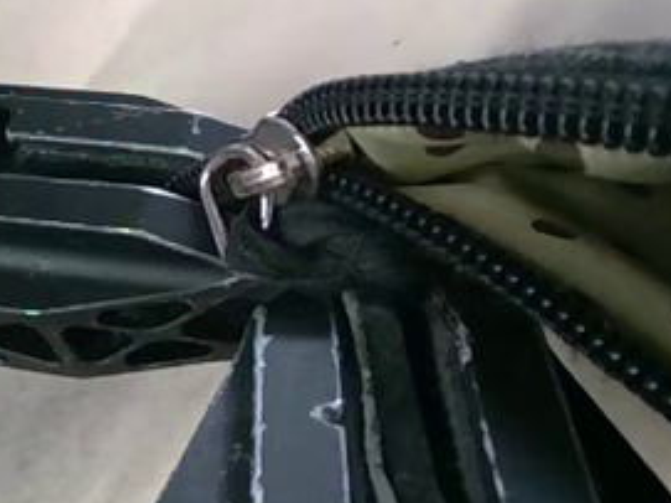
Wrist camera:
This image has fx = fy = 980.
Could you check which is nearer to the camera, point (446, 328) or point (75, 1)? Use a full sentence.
In the comparison between point (446, 328) and point (75, 1), the closer to the camera is point (446, 328).

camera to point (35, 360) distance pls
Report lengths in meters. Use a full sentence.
From where the picture was taken, point (35, 360) is about 0.109 m away.

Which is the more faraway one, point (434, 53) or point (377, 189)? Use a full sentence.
Comparing point (434, 53) with point (377, 189), the object at greater depth is point (434, 53).

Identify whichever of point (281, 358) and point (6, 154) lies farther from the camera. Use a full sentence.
Checking point (281, 358) against point (6, 154), the farther from the camera turns out to be point (6, 154).

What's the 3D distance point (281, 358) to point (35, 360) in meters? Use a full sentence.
The Euclidean distance from point (281, 358) to point (35, 360) measures 0.050 m.

